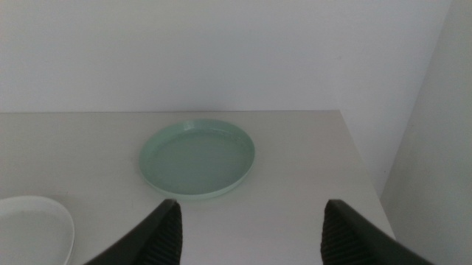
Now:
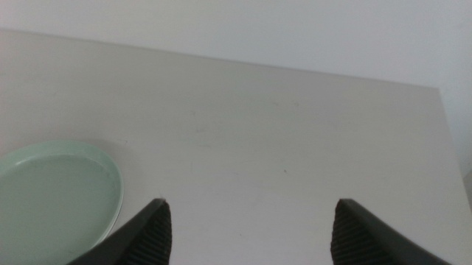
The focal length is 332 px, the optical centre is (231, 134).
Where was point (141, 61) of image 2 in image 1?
[76, 118]
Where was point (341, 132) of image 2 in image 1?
[262, 150]
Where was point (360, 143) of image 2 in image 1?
[278, 157]
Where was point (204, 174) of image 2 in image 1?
[142, 203]
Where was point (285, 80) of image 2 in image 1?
[211, 116]
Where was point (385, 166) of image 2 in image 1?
[301, 171]
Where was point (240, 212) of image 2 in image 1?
hidden
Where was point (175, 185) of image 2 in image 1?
[115, 218]
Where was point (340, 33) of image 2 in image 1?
[248, 71]
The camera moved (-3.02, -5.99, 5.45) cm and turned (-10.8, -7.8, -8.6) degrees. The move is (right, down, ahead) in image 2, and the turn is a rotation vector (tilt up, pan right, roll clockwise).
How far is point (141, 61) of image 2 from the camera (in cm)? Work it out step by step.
In image 1: (76, 118)
Lens distortion: small
Corrected for the turn = (76, 118) rotated by (10.8, 7.8, 8.6) degrees = (133, 37)
Parallax in y = 37 - 61 = -24 px
Pixels from centre = 37 - 134 = -97 px
Depth = (focal length * move down - pixels from centre * move ahead) / parallax = (332 * (-5.99) - (-97) * 5.45) / (-24) = (-1988.68 - (-528.65)) / (-24) = -1460.03 / (-24) = 60.8 cm
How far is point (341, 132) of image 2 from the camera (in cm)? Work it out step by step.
In image 1: (262, 150)
Lens distortion: small
Corrected for the turn = (262, 150) rotated by (10.8, 7.8, 8.6) degrees = (311, 95)
Parallax in y = 95 - 132 = -37 px
Pixels from centre = 95 - 134 = -39 px
Depth = (focal length * move down - pixels from centre * move ahead) / parallax = (332 * (-5.99) - (-39) * 5.45) / (-37) = (-1988.68 - (-212.55)) / (-37) = -1776.13 / (-37) = 48.0 cm
